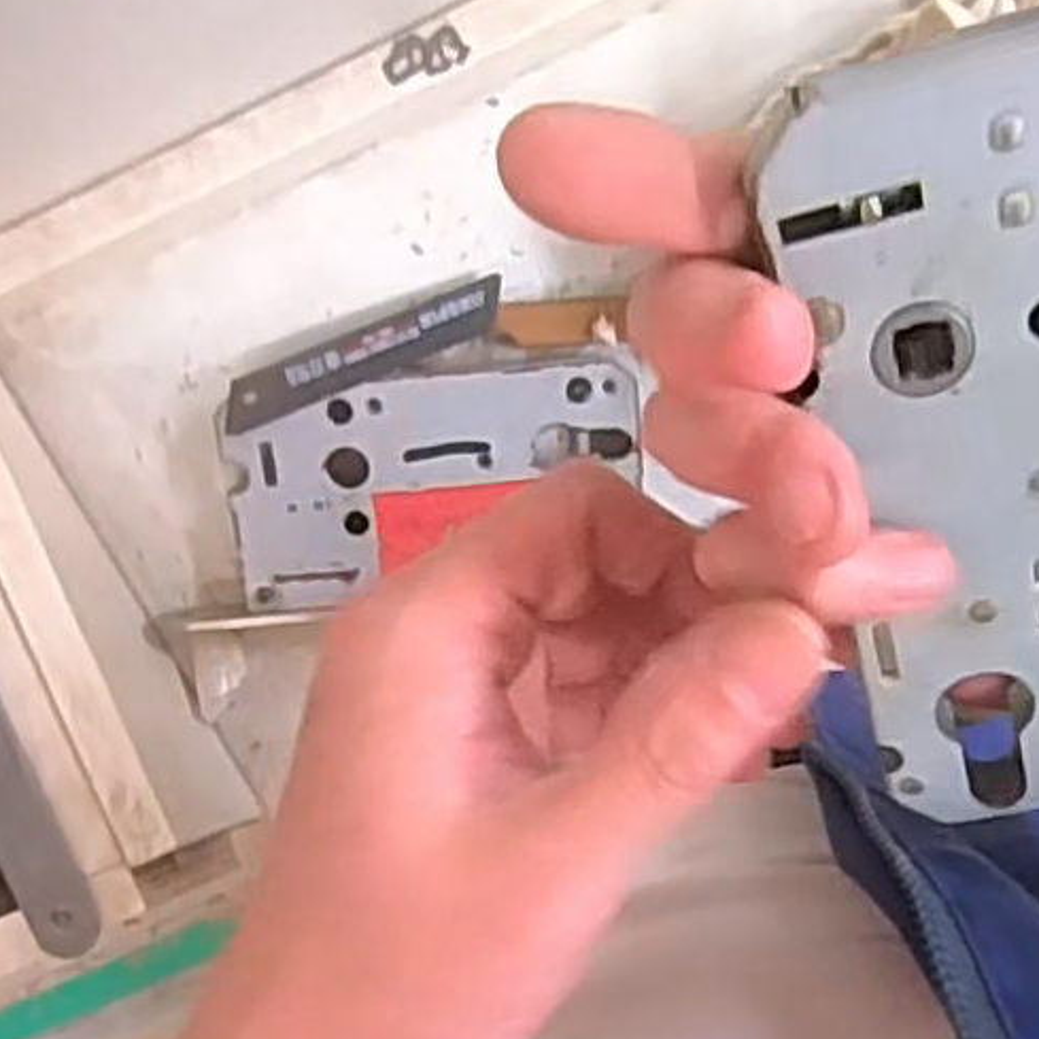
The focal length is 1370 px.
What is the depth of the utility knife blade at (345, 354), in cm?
46.3
